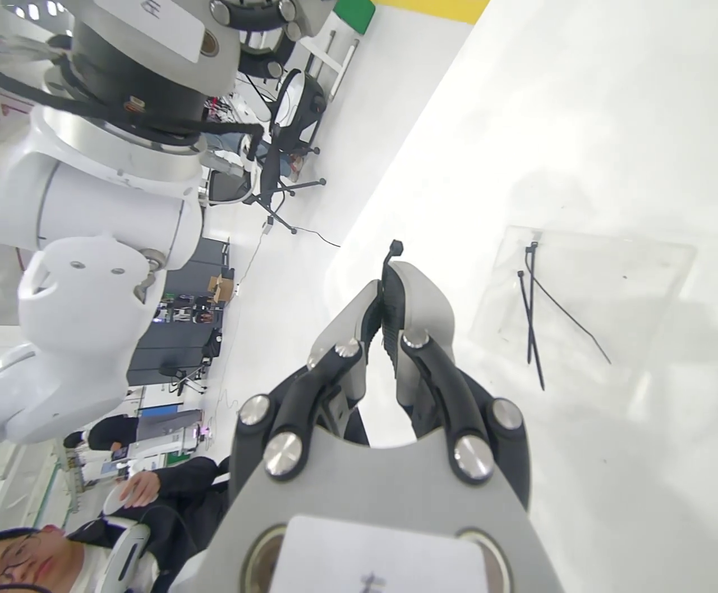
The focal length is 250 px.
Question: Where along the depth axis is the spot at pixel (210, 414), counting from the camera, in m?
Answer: Approximately 3.627 meters

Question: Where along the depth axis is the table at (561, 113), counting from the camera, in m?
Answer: Approximately 0.203 meters

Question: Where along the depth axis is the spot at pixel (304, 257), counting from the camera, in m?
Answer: Approximately 2.220 meters

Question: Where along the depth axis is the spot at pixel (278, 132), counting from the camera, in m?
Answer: Approximately 2.323 meters

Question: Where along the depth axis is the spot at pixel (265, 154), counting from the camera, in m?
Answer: Approximately 2.345 meters

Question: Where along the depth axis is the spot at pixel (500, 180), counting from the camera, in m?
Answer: Approximately 0.233 meters

